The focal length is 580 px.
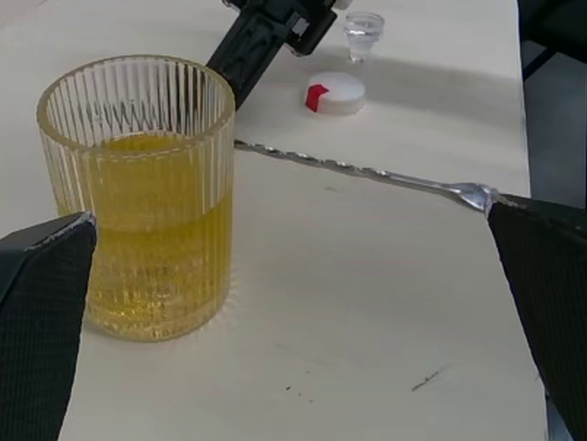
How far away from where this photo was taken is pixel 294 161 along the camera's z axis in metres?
0.326

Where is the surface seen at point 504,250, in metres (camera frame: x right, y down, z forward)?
(0.034, 0.005, 0.099)

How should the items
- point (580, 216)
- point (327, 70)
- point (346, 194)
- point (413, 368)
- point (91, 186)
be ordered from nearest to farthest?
point (580, 216) < point (91, 186) < point (413, 368) < point (346, 194) < point (327, 70)

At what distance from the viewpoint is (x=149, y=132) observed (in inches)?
9.20

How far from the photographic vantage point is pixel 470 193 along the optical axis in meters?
0.316

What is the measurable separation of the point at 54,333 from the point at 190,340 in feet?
0.534

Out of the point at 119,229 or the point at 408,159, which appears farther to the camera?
the point at 408,159

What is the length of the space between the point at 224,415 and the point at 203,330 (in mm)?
39

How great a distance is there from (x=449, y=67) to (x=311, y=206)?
0.628 feet

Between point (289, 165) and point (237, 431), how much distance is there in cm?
15.6

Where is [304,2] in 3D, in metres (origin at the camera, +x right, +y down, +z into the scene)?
(0.006, -0.114, 0.296)

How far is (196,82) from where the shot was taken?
219 mm

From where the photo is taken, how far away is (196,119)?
0.227 metres

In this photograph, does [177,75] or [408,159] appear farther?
[408,159]

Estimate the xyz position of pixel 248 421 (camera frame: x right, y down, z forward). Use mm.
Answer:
(-16, 72, 213)

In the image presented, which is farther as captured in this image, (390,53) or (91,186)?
(390,53)

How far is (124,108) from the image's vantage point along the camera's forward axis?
22.5cm

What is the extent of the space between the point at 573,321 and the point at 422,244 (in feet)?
0.676

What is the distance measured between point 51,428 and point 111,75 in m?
0.169

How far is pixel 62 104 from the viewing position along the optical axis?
0.659ft

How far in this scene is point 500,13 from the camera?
0.501m

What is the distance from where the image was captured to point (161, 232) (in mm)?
198

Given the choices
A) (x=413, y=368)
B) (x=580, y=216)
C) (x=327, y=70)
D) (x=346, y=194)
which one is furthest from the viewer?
(x=327, y=70)
